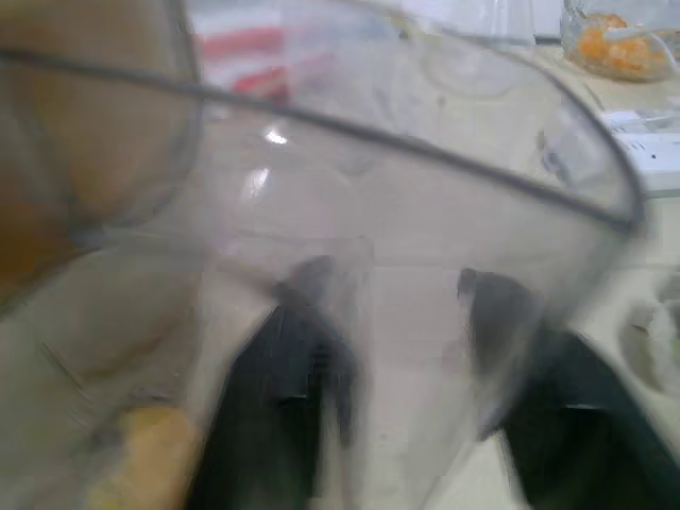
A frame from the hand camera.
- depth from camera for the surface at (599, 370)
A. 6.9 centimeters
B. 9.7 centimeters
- A
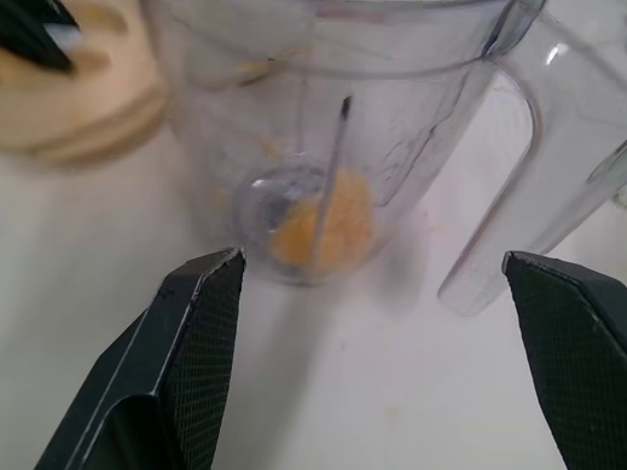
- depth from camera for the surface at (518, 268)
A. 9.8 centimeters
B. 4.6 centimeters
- A
